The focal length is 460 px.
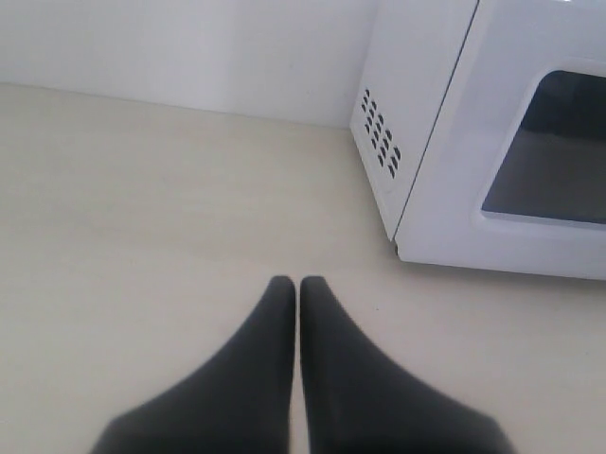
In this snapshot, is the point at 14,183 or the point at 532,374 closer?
the point at 532,374

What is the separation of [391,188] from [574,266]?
6.93 inches

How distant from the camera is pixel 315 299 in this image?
3.91 inches

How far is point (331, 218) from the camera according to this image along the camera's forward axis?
1.589 ft

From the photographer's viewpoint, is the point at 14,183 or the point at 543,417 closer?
the point at 543,417

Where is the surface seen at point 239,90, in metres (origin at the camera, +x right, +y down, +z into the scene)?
(-0.084, -0.156, 0.630)

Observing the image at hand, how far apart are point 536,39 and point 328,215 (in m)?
0.252

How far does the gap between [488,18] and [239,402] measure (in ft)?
0.999

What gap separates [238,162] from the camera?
549mm

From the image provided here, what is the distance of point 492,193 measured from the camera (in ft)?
1.235

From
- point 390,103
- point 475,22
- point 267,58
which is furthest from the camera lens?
point 267,58

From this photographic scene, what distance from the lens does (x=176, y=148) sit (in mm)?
552

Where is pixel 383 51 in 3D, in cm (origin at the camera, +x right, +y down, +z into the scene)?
(9.2, -17.2, 52.2)

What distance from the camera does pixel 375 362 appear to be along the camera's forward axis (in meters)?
0.075

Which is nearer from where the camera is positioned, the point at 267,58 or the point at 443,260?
the point at 443,260

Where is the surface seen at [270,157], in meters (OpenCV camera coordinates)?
(-0.038, -0.060, 0.573)

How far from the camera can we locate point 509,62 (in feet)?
1.015

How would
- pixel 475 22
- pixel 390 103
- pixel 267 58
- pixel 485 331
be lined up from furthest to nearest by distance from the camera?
pixel 267 58 → pixel 390 103 → pixel 485 331 → pixel 475 22

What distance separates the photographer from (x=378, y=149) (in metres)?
0.509

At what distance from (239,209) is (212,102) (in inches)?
9.10

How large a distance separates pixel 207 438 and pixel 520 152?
362 mm

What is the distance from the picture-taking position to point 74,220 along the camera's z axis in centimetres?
41.7

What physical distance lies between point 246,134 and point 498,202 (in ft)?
1.116
